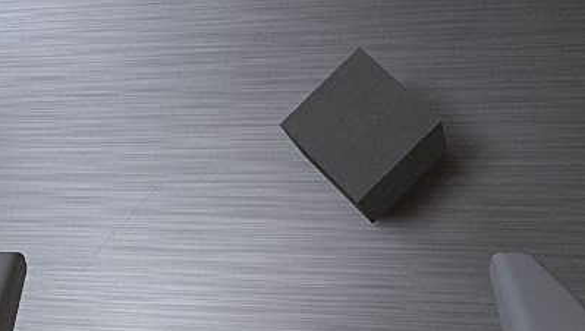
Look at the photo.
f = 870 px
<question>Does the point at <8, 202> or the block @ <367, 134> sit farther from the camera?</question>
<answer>the point at <8, 202></answer>
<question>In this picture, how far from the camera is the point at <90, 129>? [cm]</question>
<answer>28.0 cm</answer>
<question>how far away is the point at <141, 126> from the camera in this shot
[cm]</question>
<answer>27.6 cm</answer>
